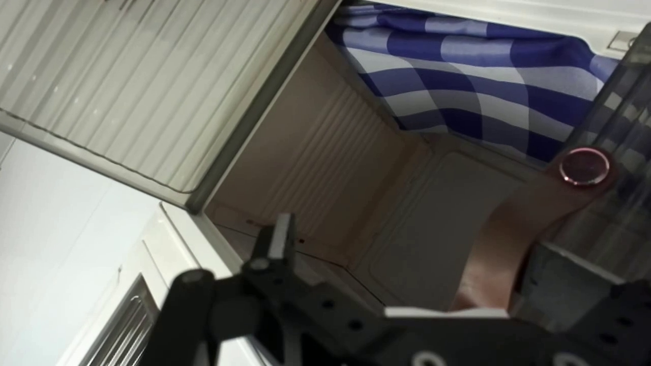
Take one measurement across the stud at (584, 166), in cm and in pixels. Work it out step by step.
Actual span ~ 1.6 cm
Edge pixels: (584, 147), (584, 187)
Span in the image = 187 - 147 = 40 px
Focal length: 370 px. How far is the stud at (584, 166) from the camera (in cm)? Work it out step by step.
Depth = focal length * actual span / span in the image = 370 * 1.6 / 40 = 14.8 cm
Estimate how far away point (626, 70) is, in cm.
14.7
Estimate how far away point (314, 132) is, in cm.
37.3
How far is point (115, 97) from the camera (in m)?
0.237
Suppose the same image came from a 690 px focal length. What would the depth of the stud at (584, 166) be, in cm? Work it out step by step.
Depth = focal length * actual span / span in the image = 690 * 1.6 / 40 = 27.6 cm
